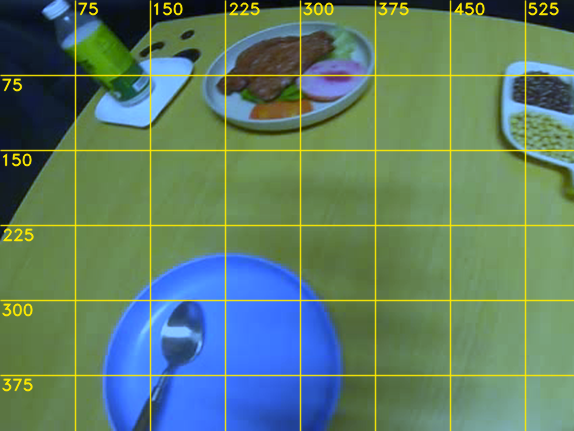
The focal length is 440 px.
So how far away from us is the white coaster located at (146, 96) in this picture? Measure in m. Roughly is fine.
0.58 m.
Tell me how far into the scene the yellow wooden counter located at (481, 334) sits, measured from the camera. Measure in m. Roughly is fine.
0.29 m or so.
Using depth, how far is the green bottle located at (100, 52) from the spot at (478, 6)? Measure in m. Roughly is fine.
Roughly 0.50 m in a straight line.
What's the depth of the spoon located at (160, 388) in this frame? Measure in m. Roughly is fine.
0.31 m, roughly.
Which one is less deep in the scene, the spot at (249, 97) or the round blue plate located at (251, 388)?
Going with the round blue plate located at (251, 388).
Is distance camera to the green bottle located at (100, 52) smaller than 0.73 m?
yes
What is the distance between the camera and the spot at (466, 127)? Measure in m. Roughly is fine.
Depth: 0.40 m.
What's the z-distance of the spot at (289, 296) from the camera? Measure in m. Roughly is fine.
The depth is 0.34 m.
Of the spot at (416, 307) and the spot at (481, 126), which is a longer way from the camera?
the spot at (481, 126)
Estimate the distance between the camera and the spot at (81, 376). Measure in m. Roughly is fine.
Around 0.36 m.
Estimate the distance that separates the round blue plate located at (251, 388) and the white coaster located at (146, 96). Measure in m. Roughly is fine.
That's roughly 0.47 m.
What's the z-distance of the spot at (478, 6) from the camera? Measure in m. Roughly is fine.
Roughly 0.52 m from the viewpoint.
